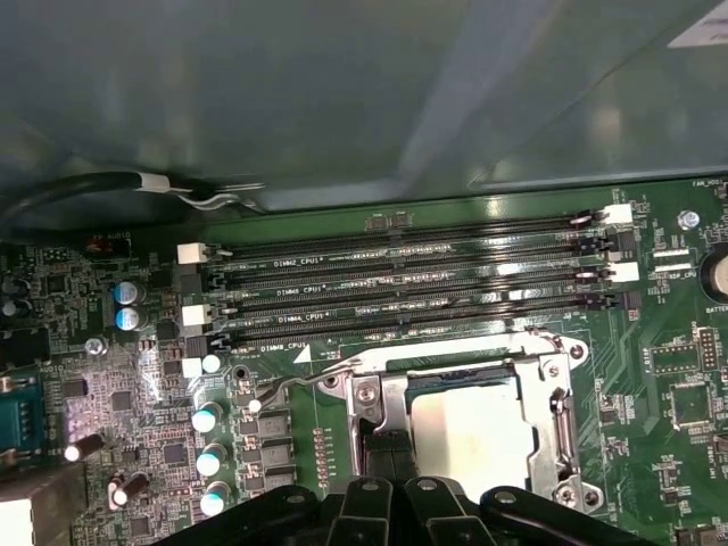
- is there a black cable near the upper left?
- yes, there is
- Does pixel <654, 72> sit beyond the 12 cm mark from the camera?
- no
- Need the closer of the spot seen at <386, 400> and pixel <138, 151> to the camera.
- pixel <138, 151>
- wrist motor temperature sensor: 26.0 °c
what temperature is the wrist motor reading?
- 26.0 °c
- What's the range from the camera to pixel <232, 257> (centimeters)?
- 16.2 cm
- So how far away from us is pixel <634, 491> in this picture (centimeters)?
- 17.3 cm
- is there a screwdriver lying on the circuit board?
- no, there's no screwdriver on the board.
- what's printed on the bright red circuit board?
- the board is actually green, and it has white labels such as "battery" and "dimm" slot names.
